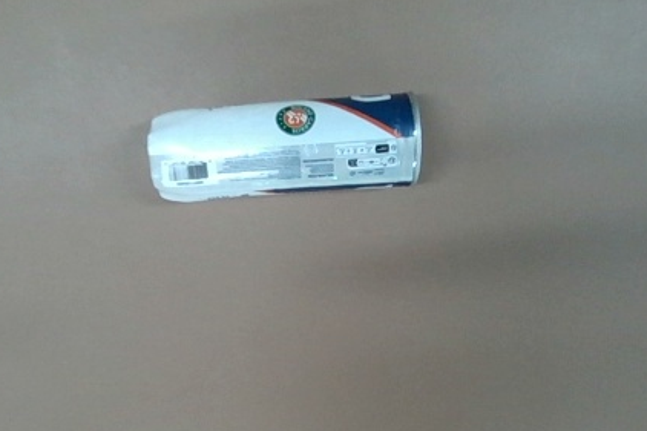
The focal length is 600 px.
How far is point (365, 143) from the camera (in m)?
0.448
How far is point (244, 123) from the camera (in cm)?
46.0
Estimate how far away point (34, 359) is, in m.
0.590
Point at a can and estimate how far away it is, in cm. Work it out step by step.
Pixel: (347, 141)
Edges: (150, 157), (420, 137)
Span in pixels = sqrt((420 - 150)^2 + (157 - 137)^2) = 271 px
Physical span: about 20.8 cm
Distance = focal length * physical span / span in pixels = 600 * 20.8 / 271 = 46.1 cm
